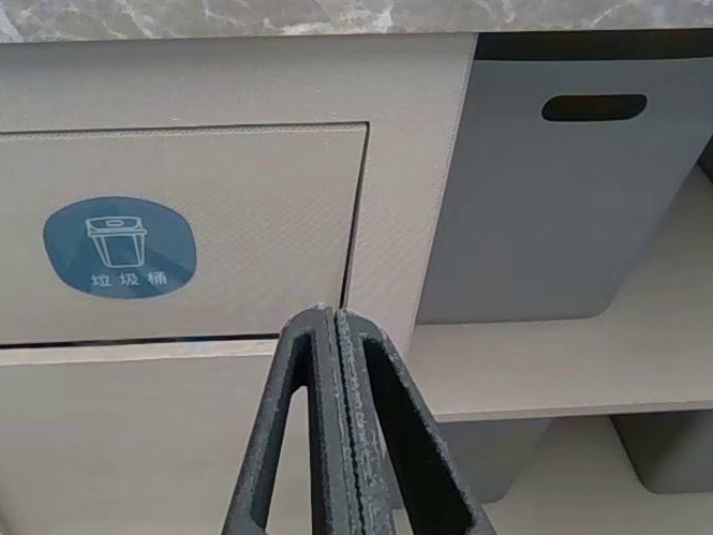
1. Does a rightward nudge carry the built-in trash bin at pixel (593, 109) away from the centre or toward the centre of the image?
away from the centre
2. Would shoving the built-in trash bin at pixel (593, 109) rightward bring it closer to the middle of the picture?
no
